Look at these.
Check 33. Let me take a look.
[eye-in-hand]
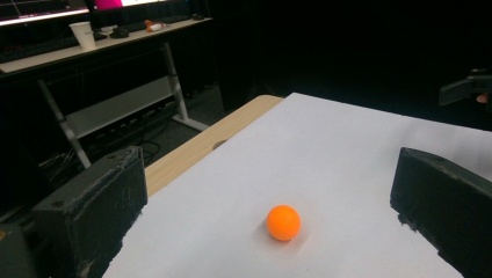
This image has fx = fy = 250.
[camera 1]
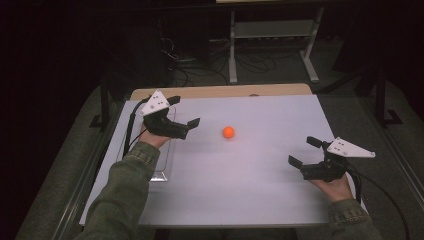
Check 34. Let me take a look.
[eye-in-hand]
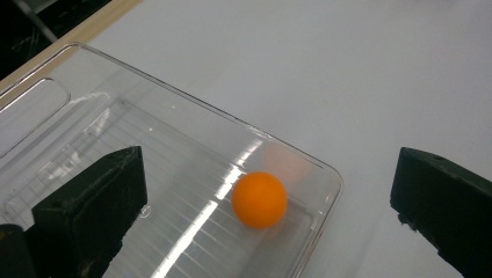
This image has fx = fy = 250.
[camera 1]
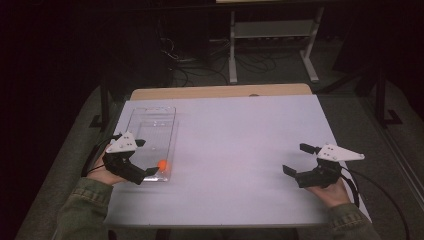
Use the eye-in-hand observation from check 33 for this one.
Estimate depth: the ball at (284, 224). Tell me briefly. Roughly 0.284 m from the viewpoint.
